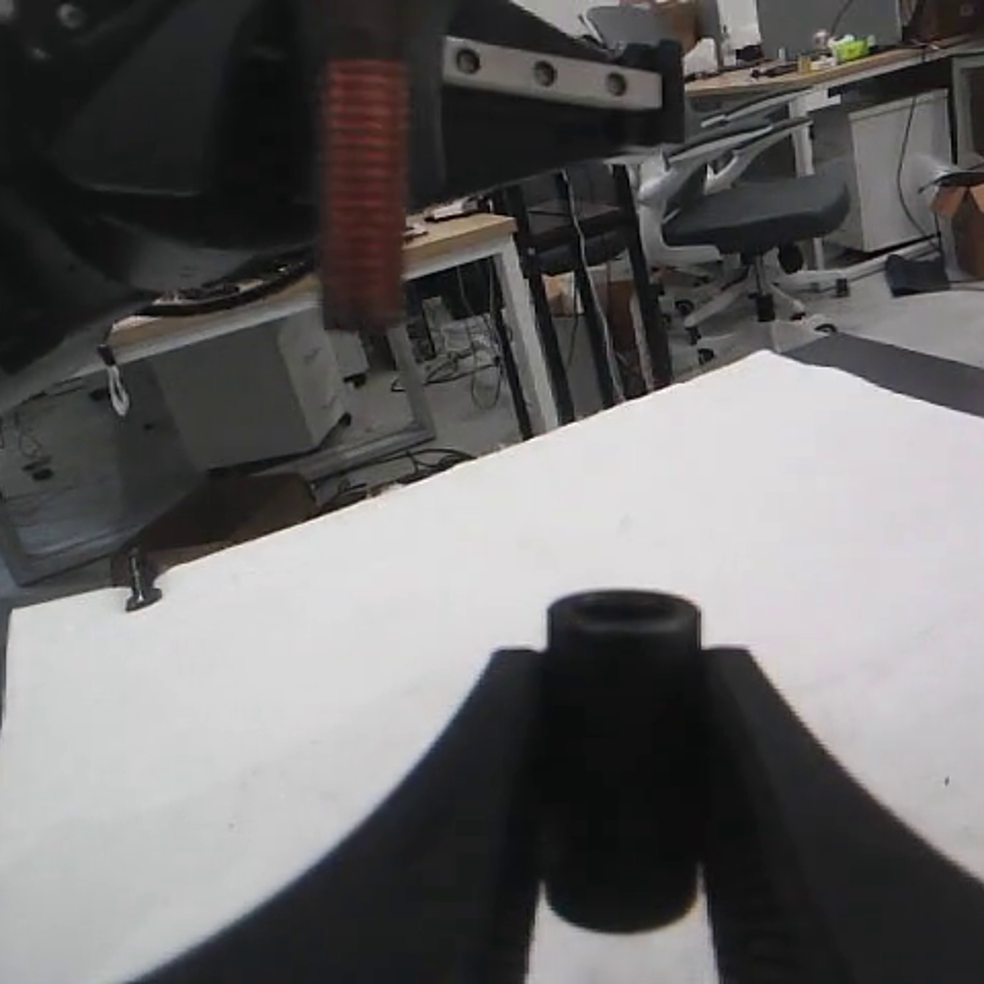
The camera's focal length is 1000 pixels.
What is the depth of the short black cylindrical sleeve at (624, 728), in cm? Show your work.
Physical size ≈ 3.5 cm
Endpoints: (624, 589), (624, 933)
Size in pixels = 933 - 589 = 344 px
Depth = focal length · physical size / size in pixels = 1000 · 3.5 / 344 = 10.2 cm
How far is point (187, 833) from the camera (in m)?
0.437
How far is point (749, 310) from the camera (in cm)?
320.4
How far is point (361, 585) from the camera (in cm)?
61.9
